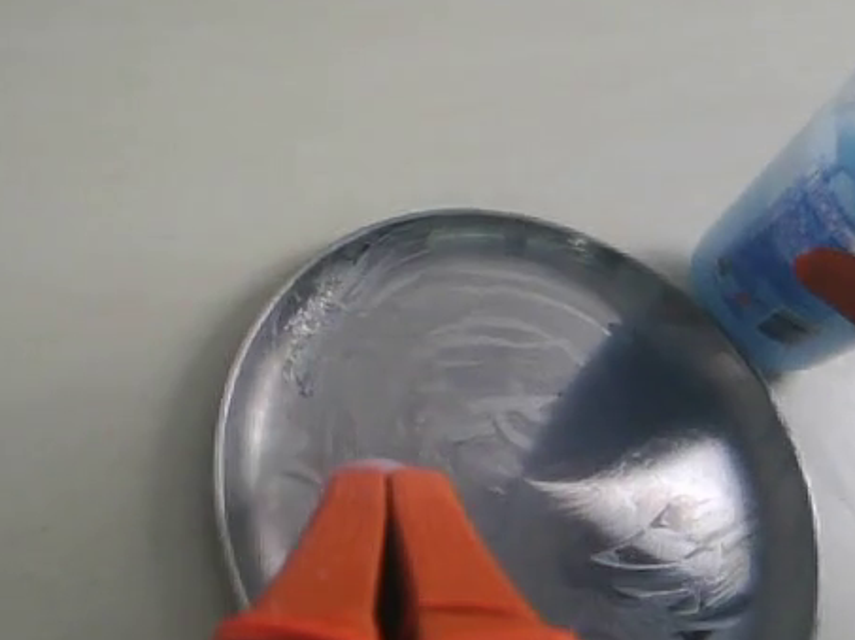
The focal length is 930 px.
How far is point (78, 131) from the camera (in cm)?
43.9
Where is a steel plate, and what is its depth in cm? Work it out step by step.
Location: (499, 352)
Edges: (239, 357), (816, 559)
Apparent size = sqrt((816 - 239)^2 + (559 - 357)^2) = 611 px
Physical size ≈ 25.7 cm
Depth = focal length * physical size / apparent size = 930 * 25.7 / 611 = 39.1 cm
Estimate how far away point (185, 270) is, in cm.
41.2
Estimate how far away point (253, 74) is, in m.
0.485
